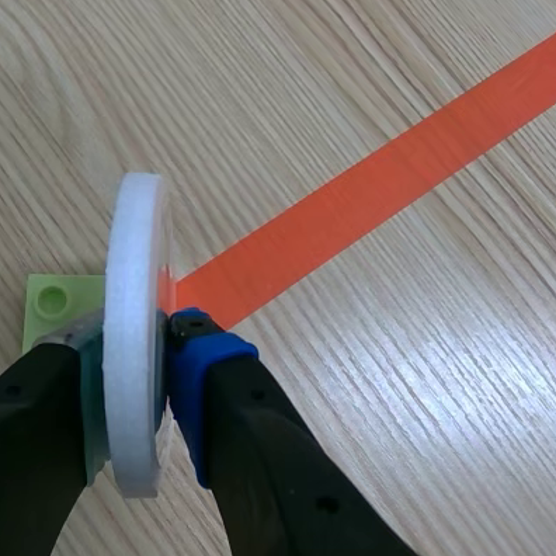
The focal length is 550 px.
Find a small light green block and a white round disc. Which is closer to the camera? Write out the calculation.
Small light green block: at (59, 298), depth ≈ 16.6 cm
White round disc: at (136, 280), depth ≈ 9.0 cm
Depths: 9.0 < 16.6
Closer: white round disc
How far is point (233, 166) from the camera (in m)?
0.18
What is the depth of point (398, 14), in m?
0.20
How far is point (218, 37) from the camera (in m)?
0.19
